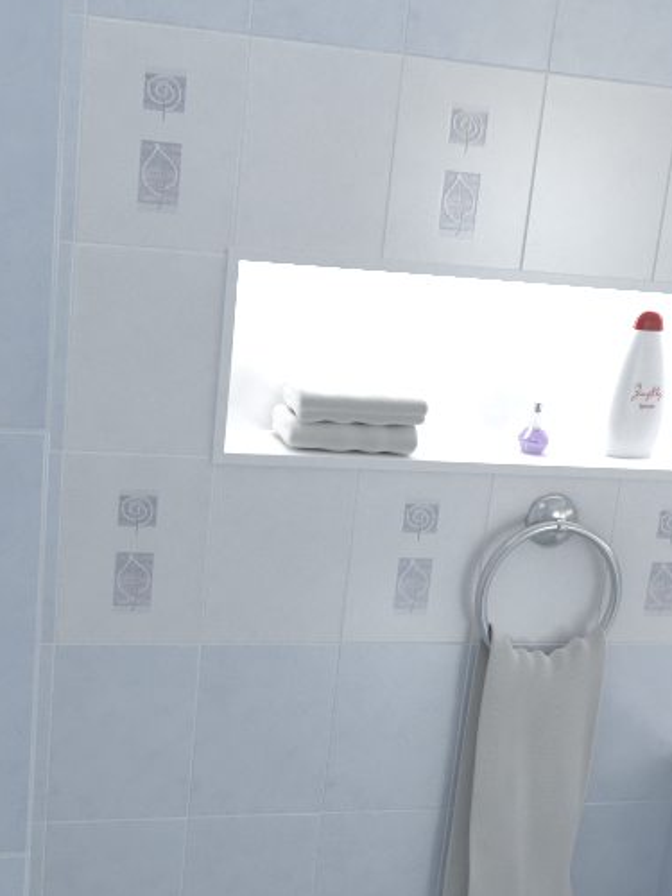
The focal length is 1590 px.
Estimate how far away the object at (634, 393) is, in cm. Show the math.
Opposite edges: (656, 311), (627, 458)
True size ~ 28.1 cm
Size in pixels = sqrt((656 - 627)**2 + (458 - 311)**2) = 150 px
Depth = focal length * true size / size in pixels = 1590 * 28.1 / 150 = 297.9 cm
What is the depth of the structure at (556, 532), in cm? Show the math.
Opposite edges: (565, 497), (484, 646)
True size ~ 31.1 cm
Size in pixels = sqrt((565 - 484)**2 + (646 - 497)**2) = 170 px
Depth = focal length * true size / size in pixels = 1590 * 31.1 / 170 = 290.9 cm
